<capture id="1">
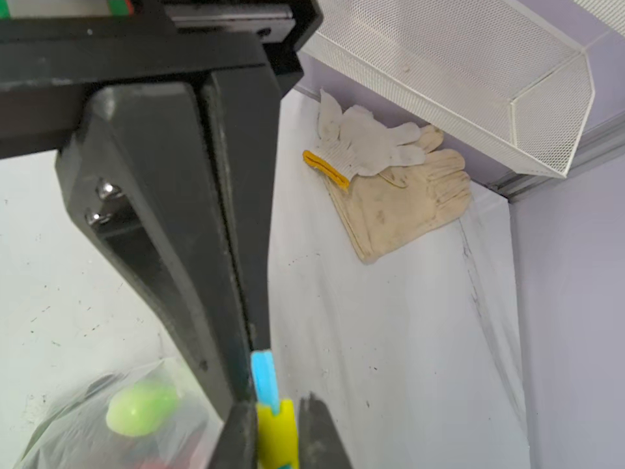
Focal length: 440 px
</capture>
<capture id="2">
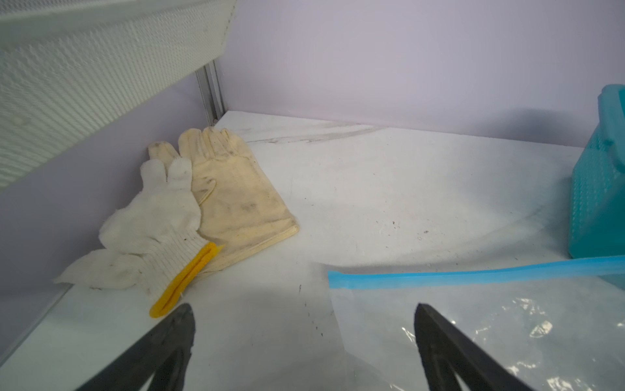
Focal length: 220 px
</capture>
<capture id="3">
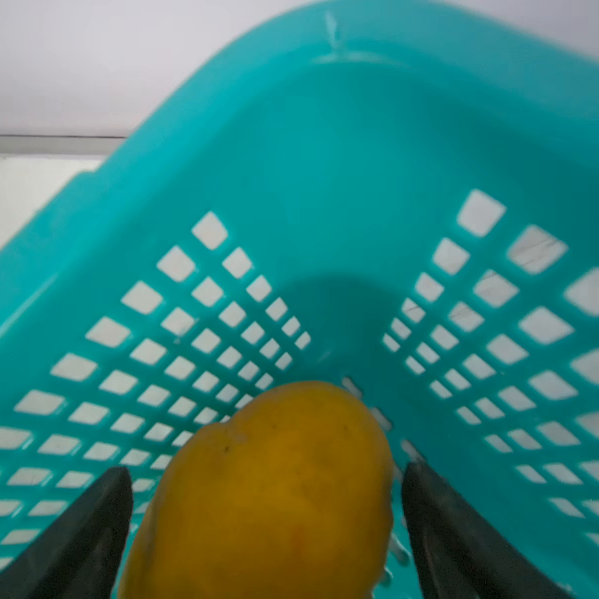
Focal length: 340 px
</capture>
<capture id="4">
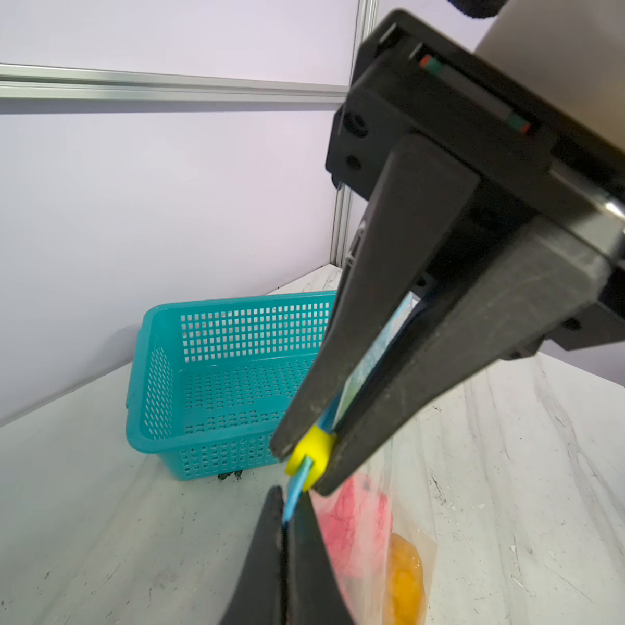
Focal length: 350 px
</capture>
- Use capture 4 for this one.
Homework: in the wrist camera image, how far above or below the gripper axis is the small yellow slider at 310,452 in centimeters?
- Around 2 cm up, I think.
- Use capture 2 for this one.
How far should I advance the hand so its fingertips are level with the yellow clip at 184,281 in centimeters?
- It's 7 cm.
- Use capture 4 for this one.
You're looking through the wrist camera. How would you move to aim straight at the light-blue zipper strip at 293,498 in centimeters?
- Move 0 cm right and 1 cm up to align with the light-blue zipper strip at 293,498.
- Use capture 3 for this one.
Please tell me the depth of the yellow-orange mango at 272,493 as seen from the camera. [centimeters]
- Approximately 8 cm.
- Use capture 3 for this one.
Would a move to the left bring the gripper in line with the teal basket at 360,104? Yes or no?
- no
